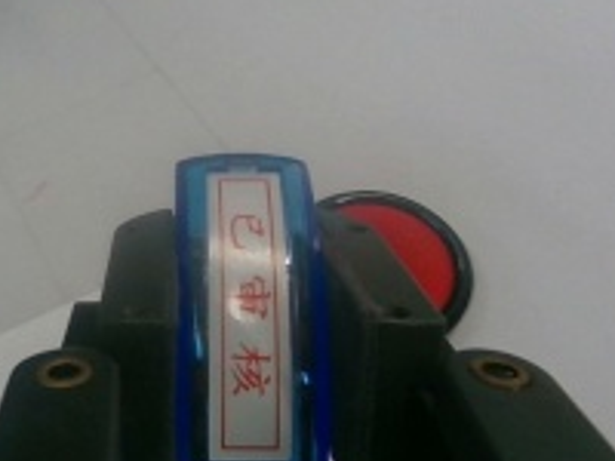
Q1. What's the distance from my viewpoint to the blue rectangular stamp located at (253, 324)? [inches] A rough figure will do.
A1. Close to 3 in.

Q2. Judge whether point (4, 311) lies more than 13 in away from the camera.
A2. nope

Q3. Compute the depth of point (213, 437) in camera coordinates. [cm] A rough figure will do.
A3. Roughly 8 cm from the viewpoint.

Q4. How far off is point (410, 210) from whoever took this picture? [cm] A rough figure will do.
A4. Its depth is about 27 cm.

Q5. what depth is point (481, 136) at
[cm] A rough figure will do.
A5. 31 cm, roughly.

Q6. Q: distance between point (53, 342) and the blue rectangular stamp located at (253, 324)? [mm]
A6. Best guess: 177 mm.

